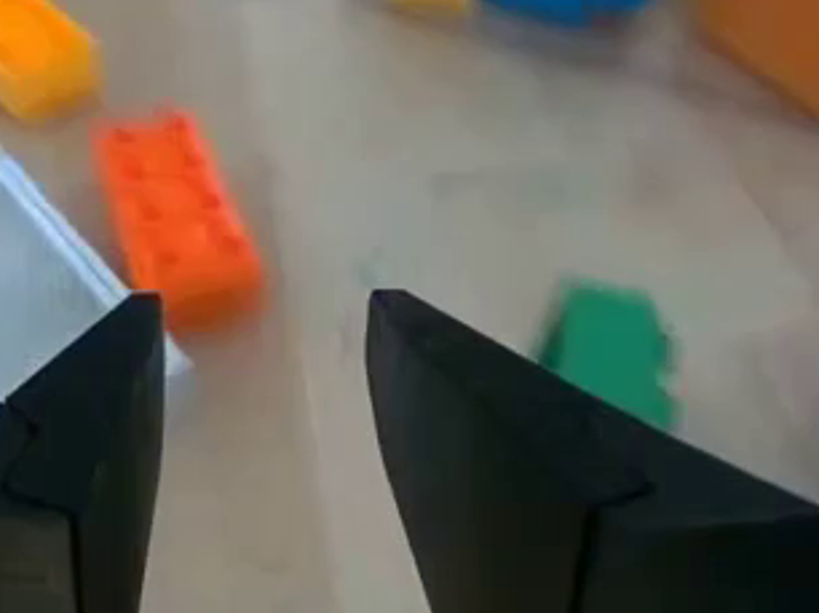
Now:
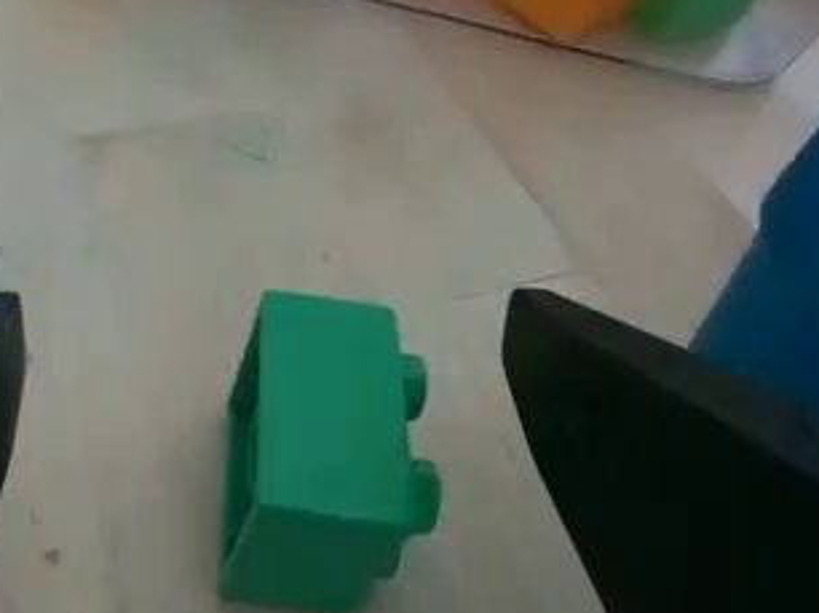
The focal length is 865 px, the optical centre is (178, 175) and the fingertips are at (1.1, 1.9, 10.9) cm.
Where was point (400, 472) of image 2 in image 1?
[650, 392]
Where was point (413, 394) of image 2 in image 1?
[660, 351]
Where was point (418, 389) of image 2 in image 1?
[668, 351]
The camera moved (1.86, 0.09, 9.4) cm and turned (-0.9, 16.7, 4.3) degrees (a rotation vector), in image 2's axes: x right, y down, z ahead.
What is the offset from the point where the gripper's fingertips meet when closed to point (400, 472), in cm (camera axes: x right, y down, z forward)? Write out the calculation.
Match in image 1: (650, 392)
Lens distortion: small
With the camera's turn undone = (650, 392) rotated by (0.9, -16.7, -4.3) degrees = (372, 332)
Disparity in y = 332 − 472 = -140 px
Pixels from centre = 332 − 175 = 157 px
Depth = (focal length × move down − pixels from centre × move ahead) / disparity = (865 × 0.09 − 157 × 9.4) / (-140) = (77.85 − 1475.8) / (-140) = -1397.95 / (-140) = 10.0 cm
Right of the camera = (x − centre x) × depth / focal length = (400 − 178) × 10.0 / 865 = 2.6 cm
Down from the camera = (y − centre y) × depth / focal length = (472 − 175) × 10.0 / 865 = 3.4 cm
Offset = (right, down, depth) − fingertips = (2.6, 3.4, 10.0) − (1.1, 1.9, 10.9) = (1.5, 1.5, -0.9) cm
Between the fingers? maybe
